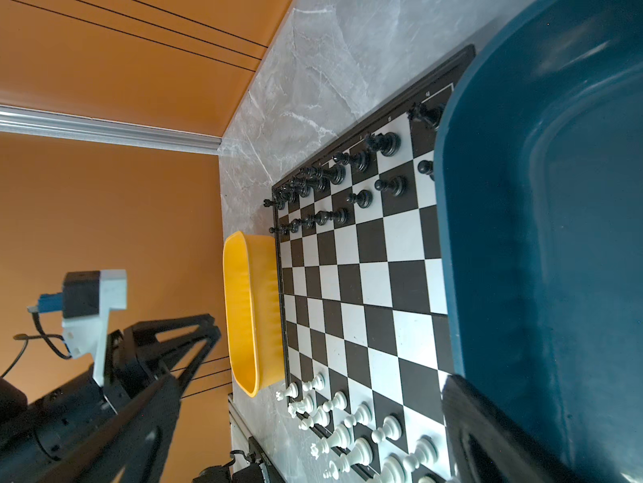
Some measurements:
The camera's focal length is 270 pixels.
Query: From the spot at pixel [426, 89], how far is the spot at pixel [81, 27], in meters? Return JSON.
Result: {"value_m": 0.588}
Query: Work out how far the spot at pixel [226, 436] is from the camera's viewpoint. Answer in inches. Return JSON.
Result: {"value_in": 31.2}
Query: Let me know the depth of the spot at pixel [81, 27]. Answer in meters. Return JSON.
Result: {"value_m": 0.431}
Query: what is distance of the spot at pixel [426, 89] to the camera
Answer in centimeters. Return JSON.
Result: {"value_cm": 19.6}
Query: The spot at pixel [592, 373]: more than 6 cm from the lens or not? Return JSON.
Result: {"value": true}
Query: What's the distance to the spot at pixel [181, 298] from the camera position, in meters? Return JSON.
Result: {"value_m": 0.766}
